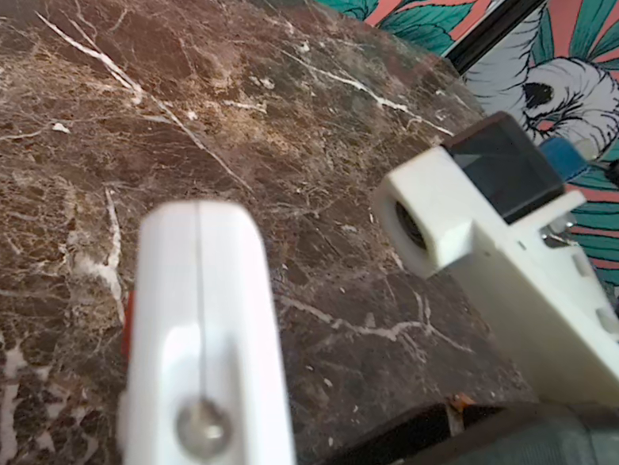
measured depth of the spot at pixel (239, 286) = 78 millimeters
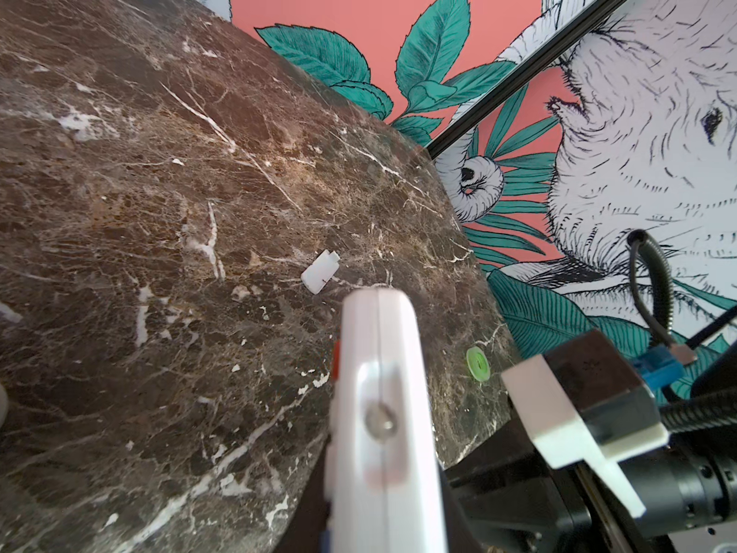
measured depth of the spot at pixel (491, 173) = 798 millimeters
